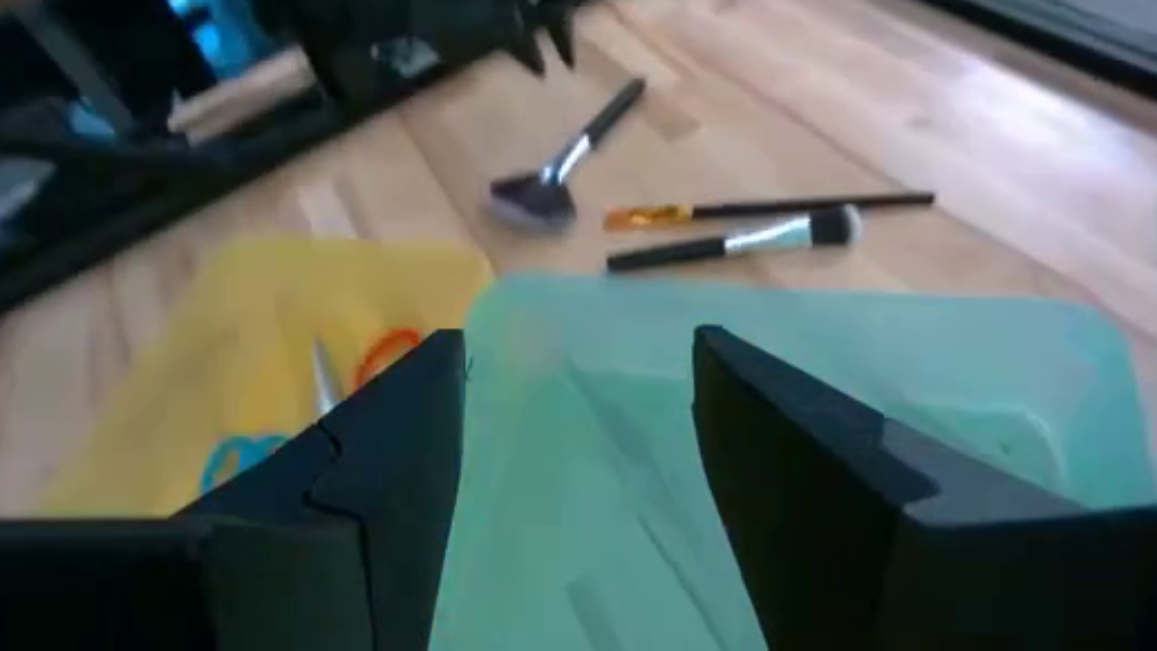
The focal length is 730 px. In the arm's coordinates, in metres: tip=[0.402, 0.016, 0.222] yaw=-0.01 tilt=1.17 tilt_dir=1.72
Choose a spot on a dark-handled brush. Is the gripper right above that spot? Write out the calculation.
Dark-handled brush: pixel (562, 153)
Spot straight below the gripper: below the picture
Error right in the picture ≈ -0.063 m
Error up in the picture ≈ 0.337 m
Picture right, in the arm's axes = (cos(yaw), sin(yaw)) = (cos(-0.01), sin(-0.01)) = (1.000, -0.010)
Picture up, in the arm's axes = (-sin(yaw), cos(yaw)) = (0.010, 1.000)
Move = error right * picture right + error up * picture up = -0.063 * (1.000, -0.010) + 0.337 * (0.010, 1.000) = (-0.060, 0.338) m
Goal = tip + move = (0.402, 0.016) + (-0.060, 0.338) = (0.342, 0.354) m
Length of the move = sqrt((-0.060)^2 + 0.338^2) = 0.343 m
Lined up (within 0.02 m)? 0.343 >= 0.02, so no
